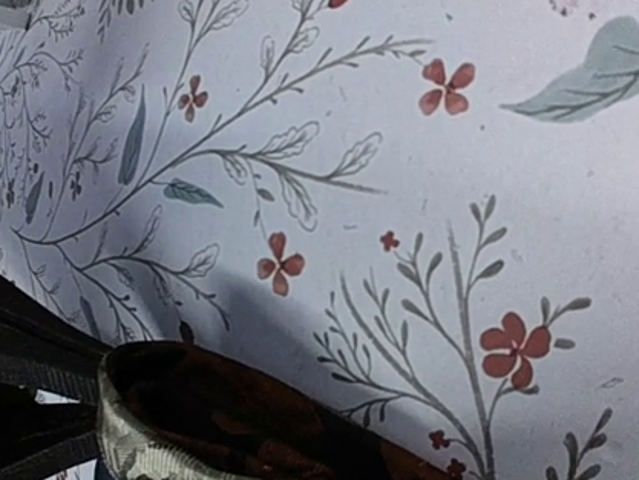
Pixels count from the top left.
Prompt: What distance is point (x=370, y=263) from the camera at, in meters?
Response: That's 0.104 meters.

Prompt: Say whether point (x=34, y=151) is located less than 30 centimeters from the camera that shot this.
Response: yes

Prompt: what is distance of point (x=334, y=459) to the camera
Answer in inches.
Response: Point (x=334, y=459) sits about 3.9 inches away.

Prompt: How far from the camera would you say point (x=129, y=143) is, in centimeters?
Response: Somewhere near 17.4 centimeters.

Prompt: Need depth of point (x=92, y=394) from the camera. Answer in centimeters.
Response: It's about 12.2 centimeters away.

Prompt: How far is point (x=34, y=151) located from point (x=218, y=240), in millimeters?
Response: It's about 175 millimeters.

